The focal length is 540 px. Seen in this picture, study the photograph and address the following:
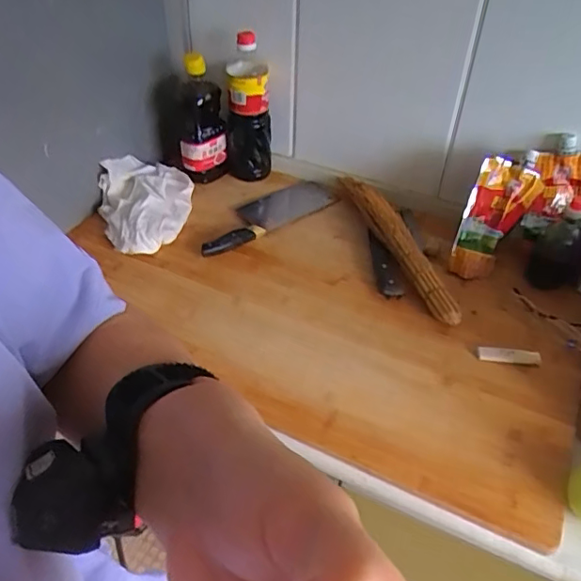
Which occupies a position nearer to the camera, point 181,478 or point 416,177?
point 181,478

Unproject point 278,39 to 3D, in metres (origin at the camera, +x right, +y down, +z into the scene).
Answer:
(-0.022, -0.469, 1.008)

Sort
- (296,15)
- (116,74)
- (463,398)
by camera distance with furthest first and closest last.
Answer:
(116,74) > (296,15) > (463,398)

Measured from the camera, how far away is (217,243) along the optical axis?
2.941ft

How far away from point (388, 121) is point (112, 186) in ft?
1.60

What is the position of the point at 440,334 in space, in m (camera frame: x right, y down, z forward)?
(0.221, 0.065, 0.795)

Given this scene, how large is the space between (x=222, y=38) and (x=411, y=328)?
0.58m

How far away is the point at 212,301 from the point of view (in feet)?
2.78

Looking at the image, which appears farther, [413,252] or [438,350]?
[413,252]

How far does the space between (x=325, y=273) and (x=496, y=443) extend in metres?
0.38

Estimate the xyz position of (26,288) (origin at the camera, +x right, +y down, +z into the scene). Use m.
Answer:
(-0.124, -0.001, 0.254)

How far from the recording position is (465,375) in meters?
0.74

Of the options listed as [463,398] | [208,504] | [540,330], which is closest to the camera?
[208,504]

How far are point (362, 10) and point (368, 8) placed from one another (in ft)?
0.07

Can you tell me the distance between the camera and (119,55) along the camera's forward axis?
3.263 feet

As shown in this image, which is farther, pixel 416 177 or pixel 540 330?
pixel 416 177

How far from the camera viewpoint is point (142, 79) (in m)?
1.00

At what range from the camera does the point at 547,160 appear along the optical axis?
822 millimetres

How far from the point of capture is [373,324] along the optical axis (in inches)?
31.58

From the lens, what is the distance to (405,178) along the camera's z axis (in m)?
0.98

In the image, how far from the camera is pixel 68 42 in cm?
100.4

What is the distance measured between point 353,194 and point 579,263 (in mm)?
393

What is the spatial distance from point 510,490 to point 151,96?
870 millimetres
